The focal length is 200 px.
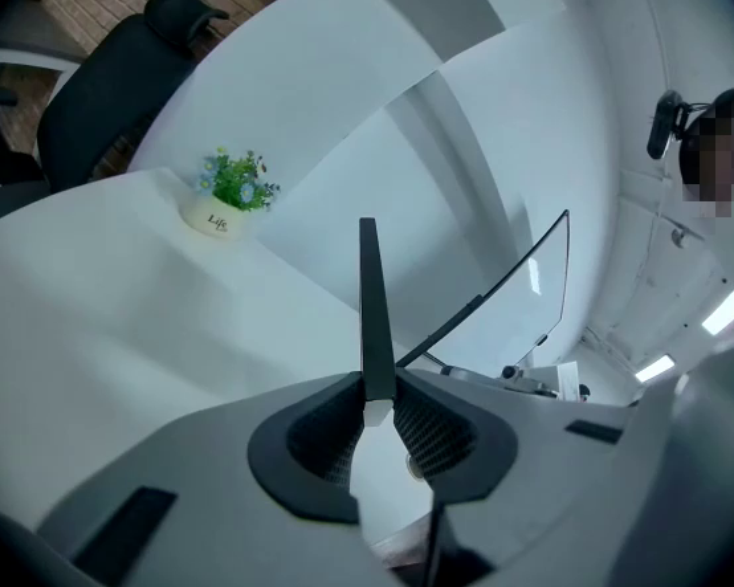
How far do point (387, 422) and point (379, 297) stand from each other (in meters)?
0.389

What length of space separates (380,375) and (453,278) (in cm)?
101.5

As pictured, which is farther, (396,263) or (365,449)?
(396,263)

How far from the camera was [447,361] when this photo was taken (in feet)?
2.943

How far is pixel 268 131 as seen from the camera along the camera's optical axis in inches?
13.67

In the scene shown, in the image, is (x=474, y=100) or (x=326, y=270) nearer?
(x=474, y=100)

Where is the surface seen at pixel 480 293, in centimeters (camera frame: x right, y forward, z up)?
(69.0, 112.1, -0.9)

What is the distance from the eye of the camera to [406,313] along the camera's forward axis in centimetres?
104.7

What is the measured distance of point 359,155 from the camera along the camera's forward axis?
1.901 ft

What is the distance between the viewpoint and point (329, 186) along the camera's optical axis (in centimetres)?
61.2

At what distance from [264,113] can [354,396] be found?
555 mm

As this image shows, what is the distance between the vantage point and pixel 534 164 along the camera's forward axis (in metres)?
0.589

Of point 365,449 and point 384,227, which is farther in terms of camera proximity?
point 384,227

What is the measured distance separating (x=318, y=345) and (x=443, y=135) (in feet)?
2.704

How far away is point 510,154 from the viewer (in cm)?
54.3

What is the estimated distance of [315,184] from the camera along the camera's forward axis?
1.963 feet

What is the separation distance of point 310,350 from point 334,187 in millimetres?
529

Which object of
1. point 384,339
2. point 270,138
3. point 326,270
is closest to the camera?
point 384,339

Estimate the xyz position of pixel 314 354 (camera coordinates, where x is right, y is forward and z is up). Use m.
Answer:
(-0.101, 0.379, -0.119)

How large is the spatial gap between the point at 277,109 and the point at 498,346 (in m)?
1.387

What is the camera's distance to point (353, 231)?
72.7 centimetres

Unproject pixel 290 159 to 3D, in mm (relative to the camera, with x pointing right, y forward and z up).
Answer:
(-184, 398, 314)

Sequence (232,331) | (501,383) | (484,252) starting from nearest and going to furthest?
(501,383), (232,331), (484,252)
